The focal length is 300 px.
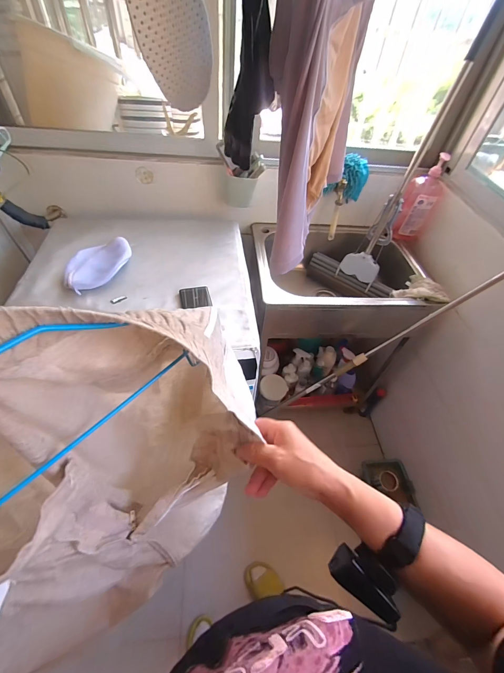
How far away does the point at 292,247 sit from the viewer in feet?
1.168

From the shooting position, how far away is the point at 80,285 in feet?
2.391

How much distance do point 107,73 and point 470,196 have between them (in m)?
1.162

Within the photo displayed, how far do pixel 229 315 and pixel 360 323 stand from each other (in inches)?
21.19

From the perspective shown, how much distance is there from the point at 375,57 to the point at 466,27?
0.329m

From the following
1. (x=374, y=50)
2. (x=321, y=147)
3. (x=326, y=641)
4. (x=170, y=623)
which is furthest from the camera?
(x=374, y=50)

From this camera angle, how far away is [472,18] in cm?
113.1

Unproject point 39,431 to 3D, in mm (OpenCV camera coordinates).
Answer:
(-150, 66, 208)

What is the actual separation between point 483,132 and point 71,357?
4.083 feet

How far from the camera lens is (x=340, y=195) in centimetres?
100.6

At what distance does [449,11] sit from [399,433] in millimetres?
1687

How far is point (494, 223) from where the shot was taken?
823mm

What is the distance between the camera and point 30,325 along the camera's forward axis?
0.538 feet

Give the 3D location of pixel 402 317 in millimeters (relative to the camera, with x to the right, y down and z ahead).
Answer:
(486, -60, 956)

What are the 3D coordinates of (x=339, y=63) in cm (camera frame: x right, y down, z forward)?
(10.9, -33.8, 36.6)

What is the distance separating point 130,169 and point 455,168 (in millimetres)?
1064

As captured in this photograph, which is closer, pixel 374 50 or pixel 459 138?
pixel 459 138

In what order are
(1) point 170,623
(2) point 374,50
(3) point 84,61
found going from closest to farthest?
(3) point 84,61, (1) point 170,623, (2) point 374,50

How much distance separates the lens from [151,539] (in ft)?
1.227

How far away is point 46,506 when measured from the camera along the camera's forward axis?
211 millimetres

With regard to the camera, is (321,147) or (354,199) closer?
(321,147)

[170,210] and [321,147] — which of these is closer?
[321,147]

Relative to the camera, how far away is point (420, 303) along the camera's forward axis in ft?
3.049
